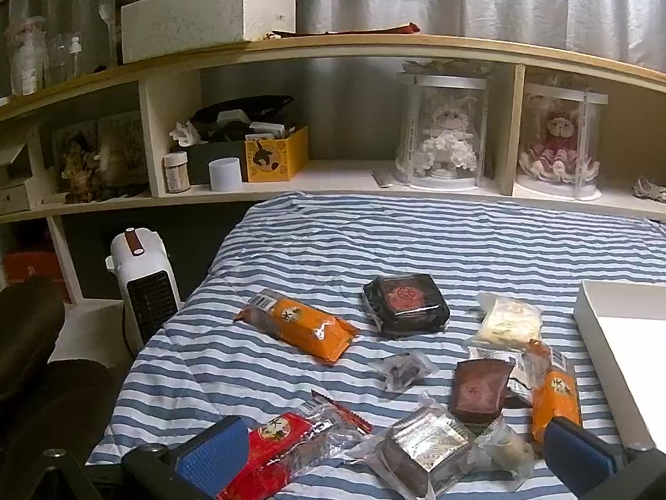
A gripper closing on the orange packet at column 309, row 329 needs an opening of about four centimetres.
The camera's distance to the orange packet at column 309, row 329 comes out to forty-three centimetres.
The vector from the striped bed cover at column 209, row 366 to the orange packet at column 309, row 329 has a length of ten centimetres.
